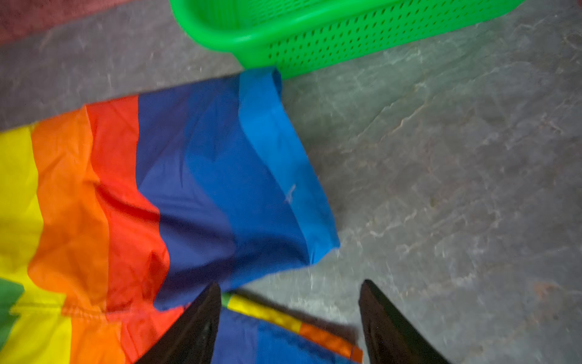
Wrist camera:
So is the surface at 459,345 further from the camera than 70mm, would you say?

yes

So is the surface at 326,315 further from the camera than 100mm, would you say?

yes

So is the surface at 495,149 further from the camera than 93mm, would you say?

yes

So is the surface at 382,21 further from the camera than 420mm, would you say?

no

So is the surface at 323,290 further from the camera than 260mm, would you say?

no

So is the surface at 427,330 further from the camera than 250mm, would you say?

no

